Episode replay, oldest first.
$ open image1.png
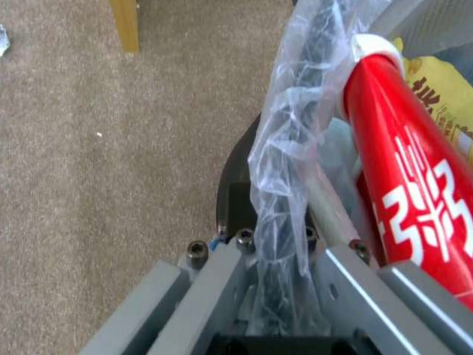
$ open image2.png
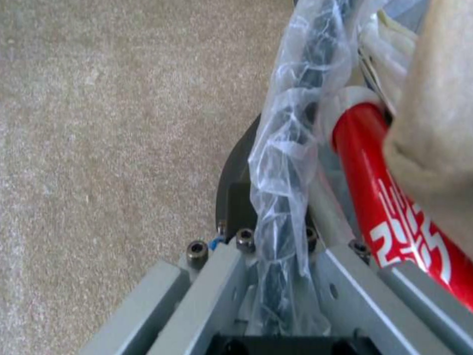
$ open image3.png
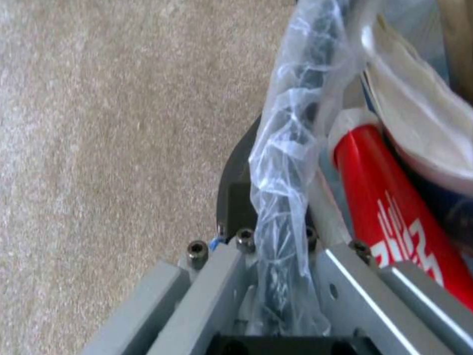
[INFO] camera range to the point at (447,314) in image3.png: 6.9 cm
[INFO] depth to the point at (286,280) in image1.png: 9.8 cm
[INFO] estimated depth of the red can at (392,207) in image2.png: 14.1 cm
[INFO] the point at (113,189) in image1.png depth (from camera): 37.7 cm
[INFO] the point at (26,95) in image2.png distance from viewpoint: 37.7 cm
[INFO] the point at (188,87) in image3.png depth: 38.9 cm
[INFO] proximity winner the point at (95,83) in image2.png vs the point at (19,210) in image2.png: the point at (19,210) in image2.png
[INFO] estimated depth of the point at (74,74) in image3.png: 38.1 cm
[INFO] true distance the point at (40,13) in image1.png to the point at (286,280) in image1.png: 51.6 cm
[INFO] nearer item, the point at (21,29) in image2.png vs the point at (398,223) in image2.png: the point at (398,223) in image2.png
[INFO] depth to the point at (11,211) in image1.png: 34.9 cm
